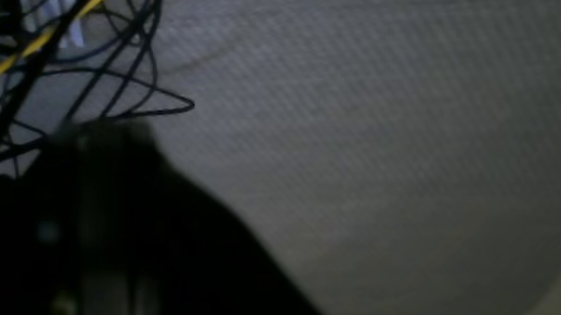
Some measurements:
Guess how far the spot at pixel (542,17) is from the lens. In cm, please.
76 cm
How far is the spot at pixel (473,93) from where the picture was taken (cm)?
82 cm
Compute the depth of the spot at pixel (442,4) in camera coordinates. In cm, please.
73 cm
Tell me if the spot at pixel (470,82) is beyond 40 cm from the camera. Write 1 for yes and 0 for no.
1
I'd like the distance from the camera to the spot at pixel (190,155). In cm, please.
80 cm
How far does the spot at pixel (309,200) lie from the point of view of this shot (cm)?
89 cm
